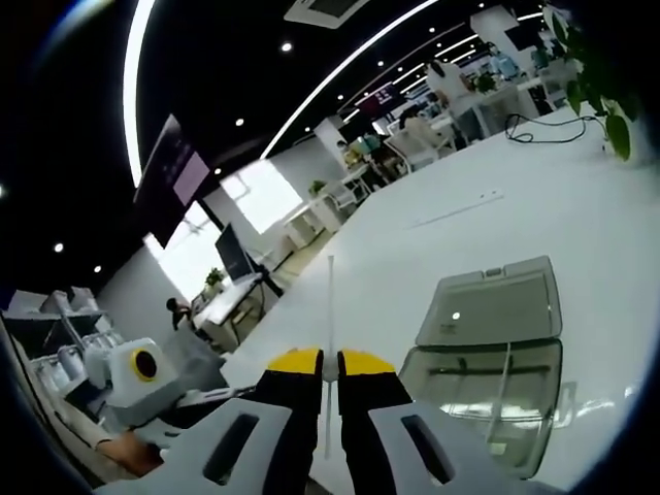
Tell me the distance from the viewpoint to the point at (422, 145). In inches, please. 67.3
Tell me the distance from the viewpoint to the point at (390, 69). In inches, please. 145.2
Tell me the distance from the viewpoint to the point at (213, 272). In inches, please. 115.8
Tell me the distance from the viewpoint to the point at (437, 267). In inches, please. 13.9
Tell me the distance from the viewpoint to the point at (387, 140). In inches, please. 77.1
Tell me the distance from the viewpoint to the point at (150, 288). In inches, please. 127.5
